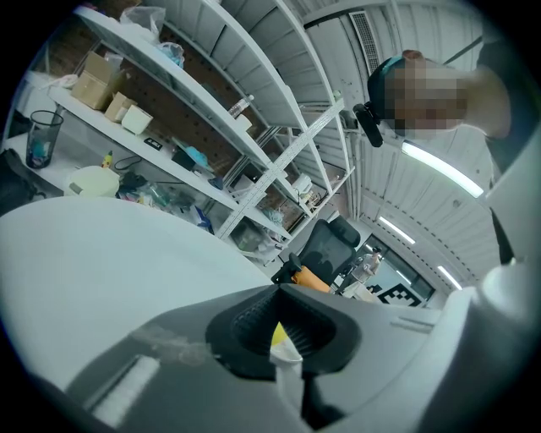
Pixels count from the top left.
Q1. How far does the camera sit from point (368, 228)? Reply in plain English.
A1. Point (368, 228) has a depth from the camera of 14.5 ft.

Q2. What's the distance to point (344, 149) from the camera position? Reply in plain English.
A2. The camera is separated from point (344, 149) by 4.1 ft.

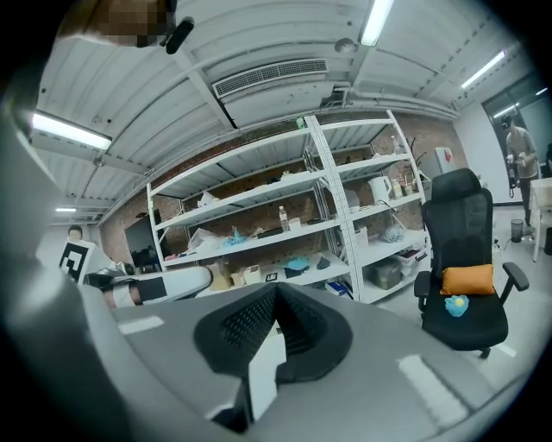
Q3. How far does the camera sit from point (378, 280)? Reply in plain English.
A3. Point (378, 280) has a depth from the camera of 3.4 ft.

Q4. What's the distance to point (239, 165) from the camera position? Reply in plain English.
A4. The camera is separated from point (239, 165) by 4.5 ft.

